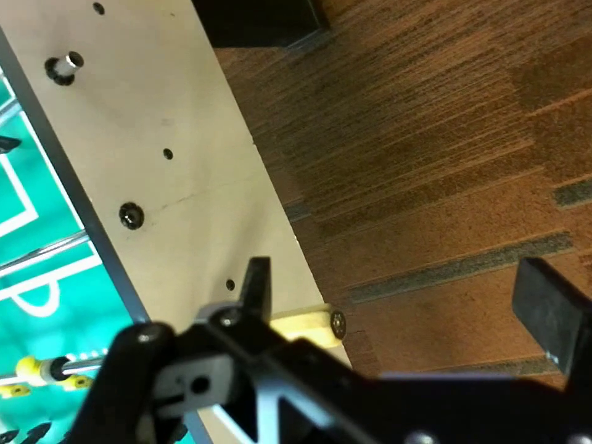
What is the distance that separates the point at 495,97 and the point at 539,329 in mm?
1191

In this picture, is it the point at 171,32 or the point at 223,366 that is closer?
the point at 223,366

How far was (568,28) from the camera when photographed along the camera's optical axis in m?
1.077

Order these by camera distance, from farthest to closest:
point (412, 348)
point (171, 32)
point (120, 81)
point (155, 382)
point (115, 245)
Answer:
point (412, 348) > point (171, 32) > point (120, 81) > point (115, 245) > point (155, 382)

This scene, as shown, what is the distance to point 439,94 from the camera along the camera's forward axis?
4.050 ft

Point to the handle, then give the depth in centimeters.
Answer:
(309, 325), 38.4 centimeters

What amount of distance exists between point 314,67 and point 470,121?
1.570 feet

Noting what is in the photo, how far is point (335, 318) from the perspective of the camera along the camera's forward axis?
1.276 feet

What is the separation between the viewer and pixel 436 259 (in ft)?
4.560

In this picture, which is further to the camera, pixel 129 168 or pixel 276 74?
pixel 276 74

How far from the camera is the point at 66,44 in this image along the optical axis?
44.8cm

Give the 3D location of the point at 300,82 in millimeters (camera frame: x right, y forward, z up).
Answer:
(15, 1388, 429)

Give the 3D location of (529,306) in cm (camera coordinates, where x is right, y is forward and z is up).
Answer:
(7.7, 14.7, -2.8)

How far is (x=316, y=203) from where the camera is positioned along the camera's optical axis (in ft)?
4.927

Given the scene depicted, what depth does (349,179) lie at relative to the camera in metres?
1.424

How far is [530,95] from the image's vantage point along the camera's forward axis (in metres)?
1.150

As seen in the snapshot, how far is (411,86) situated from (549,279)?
3.973 feet

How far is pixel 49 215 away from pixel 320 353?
65.8 centimetres
